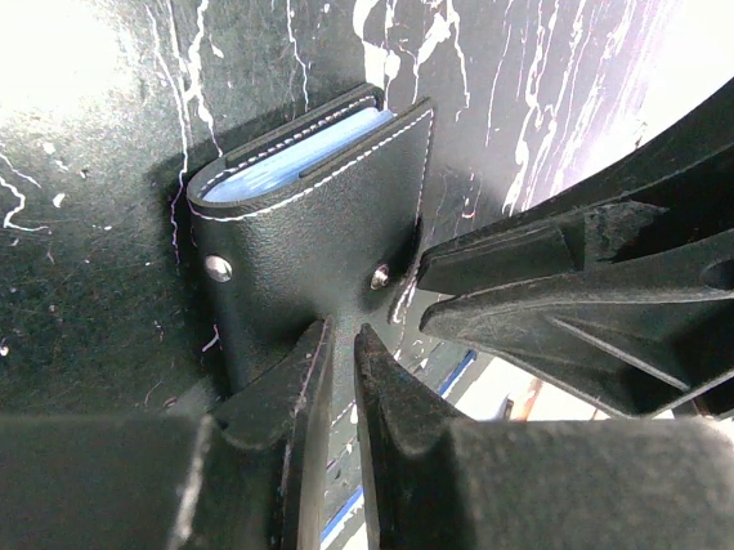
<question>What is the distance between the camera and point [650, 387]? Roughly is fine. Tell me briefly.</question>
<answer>The camera is 16 cm from point [650, 387].</answer>
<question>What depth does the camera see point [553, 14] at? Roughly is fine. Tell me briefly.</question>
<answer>It's 24 cm away.</answer>
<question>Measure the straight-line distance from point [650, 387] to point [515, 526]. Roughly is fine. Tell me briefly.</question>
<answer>That's roughly 16 cm.</answer>
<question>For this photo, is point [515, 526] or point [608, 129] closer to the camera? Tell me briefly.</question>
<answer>The closer one is point [515, 526].</answer>
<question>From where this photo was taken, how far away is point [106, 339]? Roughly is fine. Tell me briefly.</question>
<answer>Point [106, 339] sits about 10 cm away.</answer>
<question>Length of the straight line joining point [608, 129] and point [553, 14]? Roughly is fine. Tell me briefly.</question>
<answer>I get 27 cm.</answer>
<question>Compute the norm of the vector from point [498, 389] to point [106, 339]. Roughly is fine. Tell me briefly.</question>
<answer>About 56 cm apart.</answer>
